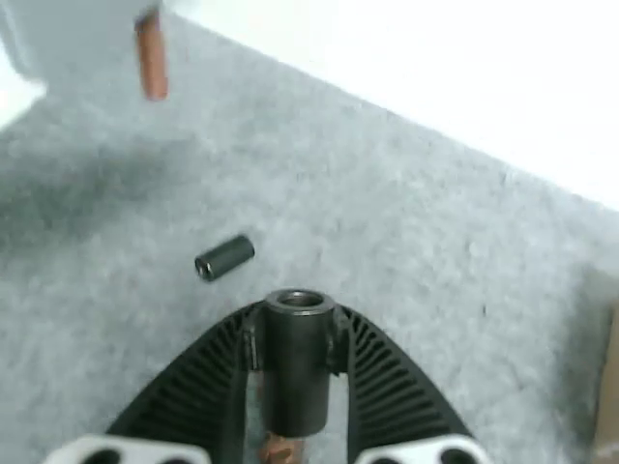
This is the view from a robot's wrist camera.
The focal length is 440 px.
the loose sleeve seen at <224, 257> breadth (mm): 17
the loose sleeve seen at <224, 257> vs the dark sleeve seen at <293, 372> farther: loose sleeve
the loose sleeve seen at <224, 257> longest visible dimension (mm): 37
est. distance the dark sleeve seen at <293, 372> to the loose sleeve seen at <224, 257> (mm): 157
